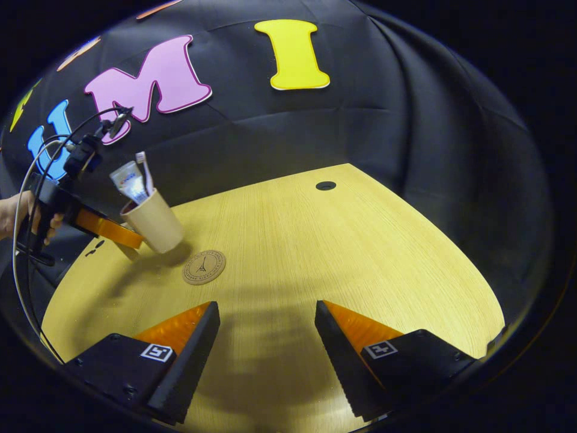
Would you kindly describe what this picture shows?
A wooden table in front of a black cloth with colourful letters on it, where another gripper on the left is by a cup near a coaster, and two gripper jaws are in the foreground.
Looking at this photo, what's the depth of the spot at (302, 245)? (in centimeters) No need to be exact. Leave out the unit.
32
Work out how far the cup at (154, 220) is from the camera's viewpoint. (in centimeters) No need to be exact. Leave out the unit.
23
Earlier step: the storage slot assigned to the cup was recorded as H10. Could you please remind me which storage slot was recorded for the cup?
Slot H10.
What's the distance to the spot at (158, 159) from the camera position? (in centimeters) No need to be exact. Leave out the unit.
45
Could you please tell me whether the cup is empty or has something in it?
The cup has a toothbrush and what looks like a tube in it.
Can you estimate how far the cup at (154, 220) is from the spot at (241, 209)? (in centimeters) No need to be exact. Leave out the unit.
25
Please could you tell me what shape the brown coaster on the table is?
The coaster is round.
